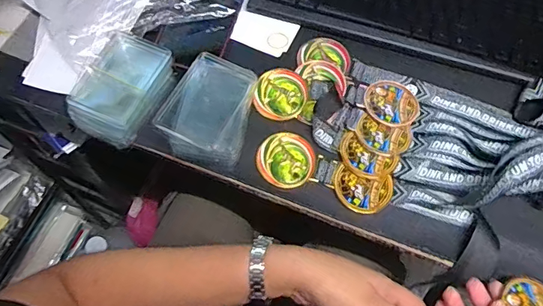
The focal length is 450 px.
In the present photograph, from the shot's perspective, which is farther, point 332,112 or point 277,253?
point 332,112

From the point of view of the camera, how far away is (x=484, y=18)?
1.780 feet

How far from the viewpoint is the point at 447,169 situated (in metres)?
0.48

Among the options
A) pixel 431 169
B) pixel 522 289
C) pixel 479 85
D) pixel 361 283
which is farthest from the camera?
pixel 479 85

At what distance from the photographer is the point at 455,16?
21.45 inches

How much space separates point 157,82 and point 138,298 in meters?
0.22

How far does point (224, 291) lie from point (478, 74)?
15.14 inches

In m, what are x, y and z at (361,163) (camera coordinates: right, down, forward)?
(0.097, 0.011, 0.480)

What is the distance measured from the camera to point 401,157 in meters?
0.48

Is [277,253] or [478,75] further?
[478,75]

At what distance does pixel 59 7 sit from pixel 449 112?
1.582 feet

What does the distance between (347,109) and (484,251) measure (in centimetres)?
20.4

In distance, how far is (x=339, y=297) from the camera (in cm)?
35.9

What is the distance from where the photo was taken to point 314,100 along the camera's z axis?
50.3 cm

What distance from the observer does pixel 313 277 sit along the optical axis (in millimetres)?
361

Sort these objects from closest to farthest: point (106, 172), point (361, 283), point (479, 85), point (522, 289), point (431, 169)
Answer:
point (361, 283), point (522, 289), point (431, 169), point (479, 85), point (106, 172)

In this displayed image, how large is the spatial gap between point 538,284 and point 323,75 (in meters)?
0.31

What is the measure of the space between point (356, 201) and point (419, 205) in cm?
6.6

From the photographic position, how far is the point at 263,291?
1.249 ft

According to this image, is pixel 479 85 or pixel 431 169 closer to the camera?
pixel 431 169

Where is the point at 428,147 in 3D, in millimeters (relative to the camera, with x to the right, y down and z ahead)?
(170, -6, 482)

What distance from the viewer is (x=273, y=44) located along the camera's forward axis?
54.8 centimetres

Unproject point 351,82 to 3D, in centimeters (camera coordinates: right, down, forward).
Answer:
(9.4, -8.3, 52.5)
